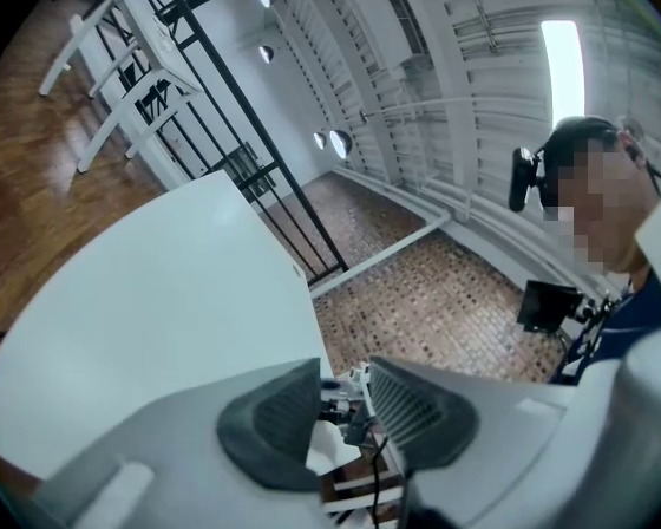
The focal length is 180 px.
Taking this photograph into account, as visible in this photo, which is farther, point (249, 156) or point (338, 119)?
point (338, 119)

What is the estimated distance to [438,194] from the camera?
2.03 meters

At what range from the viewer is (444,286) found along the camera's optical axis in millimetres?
1589

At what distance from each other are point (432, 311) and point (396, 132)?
112.37 inches

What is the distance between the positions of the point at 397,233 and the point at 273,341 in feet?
7.71

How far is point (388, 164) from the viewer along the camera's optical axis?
3.03m

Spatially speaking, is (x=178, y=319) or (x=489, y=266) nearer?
(x=178, y=319)

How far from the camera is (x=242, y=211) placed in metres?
0.56

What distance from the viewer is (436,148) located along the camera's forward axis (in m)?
1.98

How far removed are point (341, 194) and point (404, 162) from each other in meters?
1.51

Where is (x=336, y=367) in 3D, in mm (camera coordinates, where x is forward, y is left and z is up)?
(1507, -57, -960)

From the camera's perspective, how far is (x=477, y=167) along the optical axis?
1535 mm

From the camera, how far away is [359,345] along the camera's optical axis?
1.57 m

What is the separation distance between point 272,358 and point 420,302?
1634 millimetres

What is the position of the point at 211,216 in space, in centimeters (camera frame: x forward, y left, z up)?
(36.4, 27.2, 11.2)

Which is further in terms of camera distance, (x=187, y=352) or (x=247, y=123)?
(x=247, y=123)

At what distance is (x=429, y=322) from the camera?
1433 millimetres
